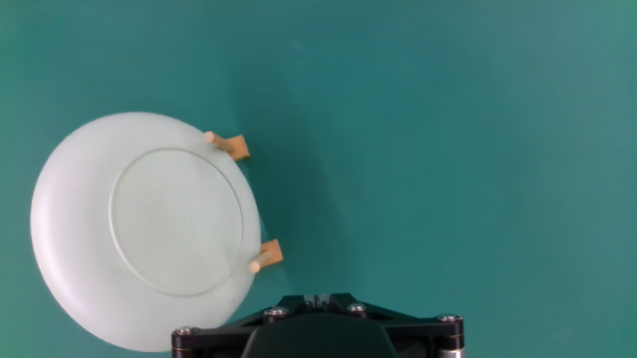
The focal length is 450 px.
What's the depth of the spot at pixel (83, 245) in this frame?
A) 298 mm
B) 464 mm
A
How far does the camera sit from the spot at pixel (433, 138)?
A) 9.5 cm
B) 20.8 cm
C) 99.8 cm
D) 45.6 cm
D
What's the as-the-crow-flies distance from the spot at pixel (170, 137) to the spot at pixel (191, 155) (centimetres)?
2.2 cm
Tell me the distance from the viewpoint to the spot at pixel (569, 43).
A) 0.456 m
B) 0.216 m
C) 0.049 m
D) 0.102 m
A
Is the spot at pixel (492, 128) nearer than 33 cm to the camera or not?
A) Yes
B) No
B
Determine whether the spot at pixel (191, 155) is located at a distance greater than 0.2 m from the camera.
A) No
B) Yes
B
